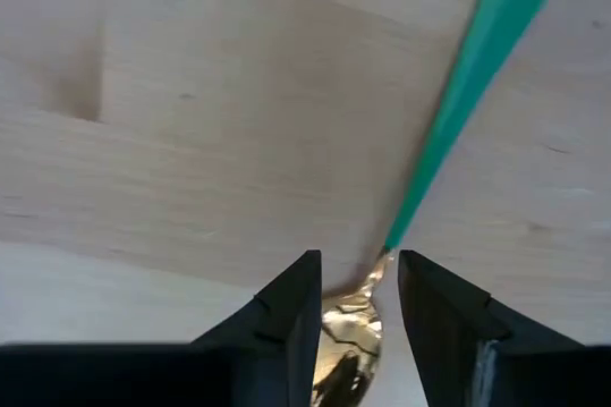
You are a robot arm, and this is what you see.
what correction lines the end effector up with the spoon at x=444, y=125? horizontal and vertical
A rough figure will do. Reply in plain English. -> Lining the jaws up with the spoon at x=444, y=125 requires a translation of 2 cm right and 4 cm up.
Determine the axial distance between the fingertips and the spoon at x=444, y=125. A rough figure will do. Reply in plain English. -> The approach depth from the fingertips to the spoon at x=444, y=125 is about 2 cm.
